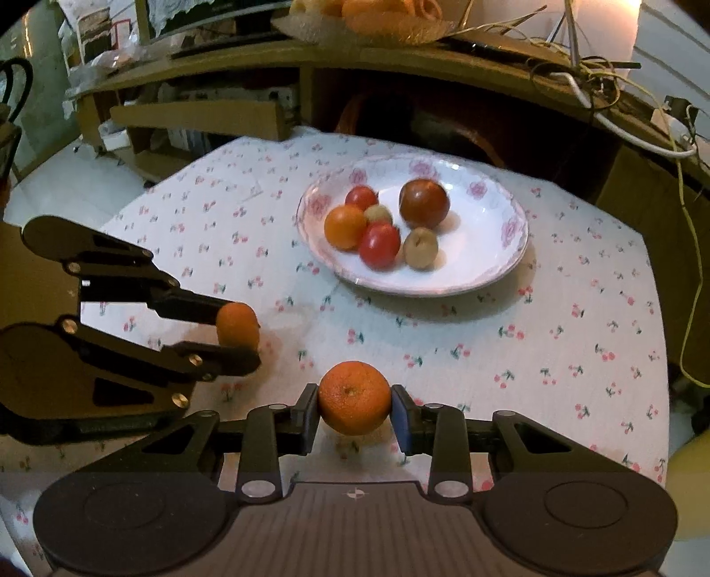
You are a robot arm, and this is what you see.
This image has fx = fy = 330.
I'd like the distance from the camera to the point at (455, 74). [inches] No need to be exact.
It's 11 inches away.
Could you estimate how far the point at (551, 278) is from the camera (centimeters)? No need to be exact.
Close to 23 centimeters.
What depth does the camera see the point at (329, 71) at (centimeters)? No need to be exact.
Looks like 36 centimeters.
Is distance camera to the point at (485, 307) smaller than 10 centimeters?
No.
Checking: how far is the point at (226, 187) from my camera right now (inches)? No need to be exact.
Close to 13 inches.
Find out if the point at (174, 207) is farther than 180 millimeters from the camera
Yes.
